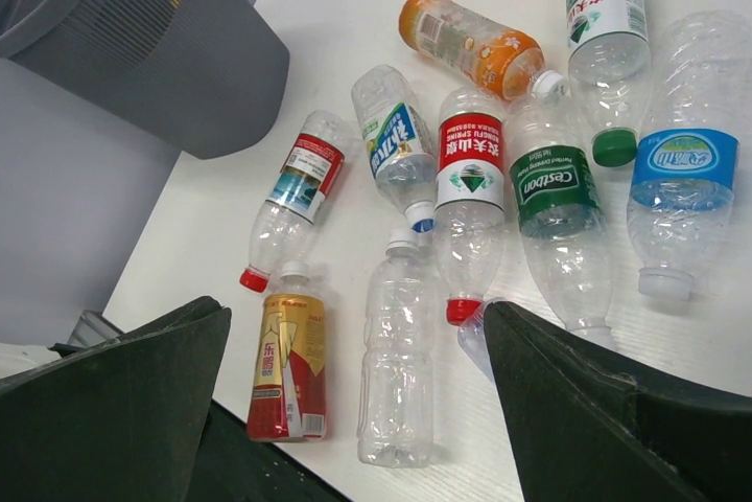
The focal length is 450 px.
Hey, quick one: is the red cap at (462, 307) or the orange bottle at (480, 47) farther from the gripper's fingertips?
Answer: the orange bottle
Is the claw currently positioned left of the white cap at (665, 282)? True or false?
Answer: true
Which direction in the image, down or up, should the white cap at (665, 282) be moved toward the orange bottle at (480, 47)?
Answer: up
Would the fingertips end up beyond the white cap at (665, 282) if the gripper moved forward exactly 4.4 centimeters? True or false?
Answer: false
